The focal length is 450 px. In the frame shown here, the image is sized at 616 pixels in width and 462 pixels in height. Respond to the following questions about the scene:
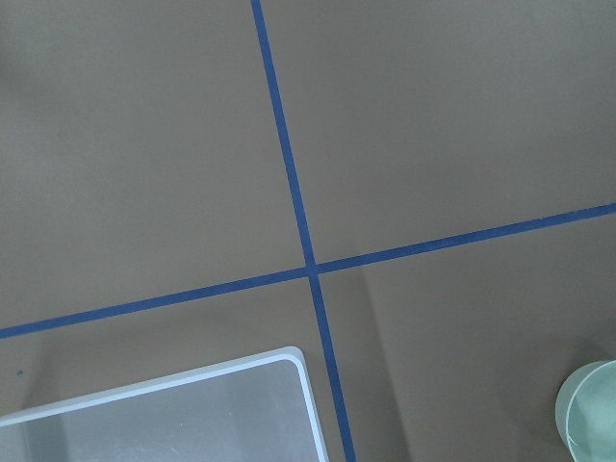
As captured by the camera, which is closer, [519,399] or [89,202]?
[519,399]

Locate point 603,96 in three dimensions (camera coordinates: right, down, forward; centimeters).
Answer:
(29.2, -13.5, 43.9)

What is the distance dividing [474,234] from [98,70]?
41.7 centimetres

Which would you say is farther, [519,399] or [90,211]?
[90,211]

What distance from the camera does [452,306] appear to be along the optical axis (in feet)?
1.422

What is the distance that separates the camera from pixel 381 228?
1.448 ft

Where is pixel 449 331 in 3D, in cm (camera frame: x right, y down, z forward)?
(13.6, 9.5, 43.2)

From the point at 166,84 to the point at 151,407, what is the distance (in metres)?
0.325

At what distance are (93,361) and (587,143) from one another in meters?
0.532

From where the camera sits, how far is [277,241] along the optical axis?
0.445 meters

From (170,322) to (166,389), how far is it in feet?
0.211

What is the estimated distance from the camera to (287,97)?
0.454 meters

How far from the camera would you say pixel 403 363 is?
0.432 meters

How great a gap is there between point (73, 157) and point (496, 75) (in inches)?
17.14

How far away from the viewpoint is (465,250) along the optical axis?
0.436m

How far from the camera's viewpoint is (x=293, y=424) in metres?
0.431

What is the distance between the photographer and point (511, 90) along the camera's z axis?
44.4 centimetres

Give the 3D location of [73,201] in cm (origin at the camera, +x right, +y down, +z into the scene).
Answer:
(-23.9, -3.3, 45.6)

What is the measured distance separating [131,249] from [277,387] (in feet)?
0.655

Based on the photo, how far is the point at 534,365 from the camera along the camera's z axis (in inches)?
16.81

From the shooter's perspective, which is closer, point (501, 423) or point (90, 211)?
point (501, 423)
